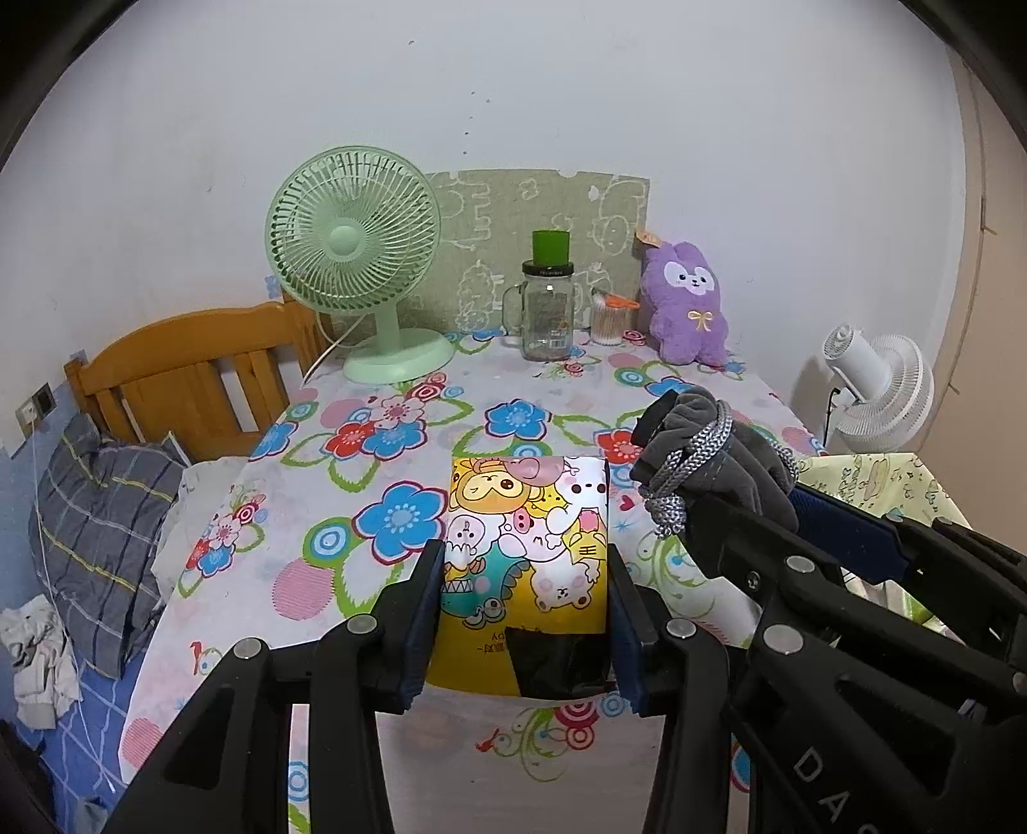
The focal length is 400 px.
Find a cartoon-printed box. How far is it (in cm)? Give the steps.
Location: (526, 522)
Edge pixels: (445, 564), (605, 582)
Apparent size = √((605 - 445)² + (582 - 564)²) = 161 px
Real size ≈ 4.3 cm
Distance from the camera = focal length × real size / apparent size = 400 × 4.3 / 161 = 10.7 cm
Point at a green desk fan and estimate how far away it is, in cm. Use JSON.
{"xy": [351, 238], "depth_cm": 36.0}
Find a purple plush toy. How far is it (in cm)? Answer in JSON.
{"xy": [679, 285], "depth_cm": 53.9}
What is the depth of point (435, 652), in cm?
8.7
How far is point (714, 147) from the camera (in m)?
0.472
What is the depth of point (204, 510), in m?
0.428
